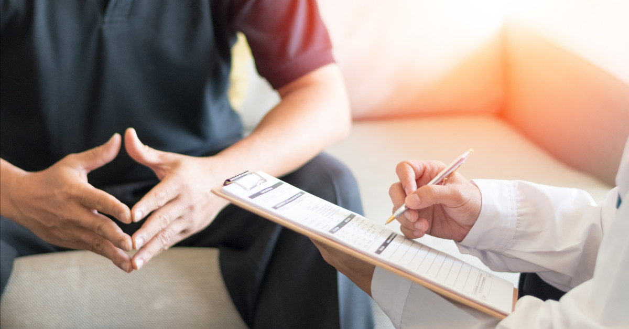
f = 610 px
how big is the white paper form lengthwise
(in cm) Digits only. 28.2
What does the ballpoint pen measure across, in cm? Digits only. 0.9
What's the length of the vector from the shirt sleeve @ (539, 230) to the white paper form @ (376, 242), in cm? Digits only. 20.6
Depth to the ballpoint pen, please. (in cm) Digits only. 63.0
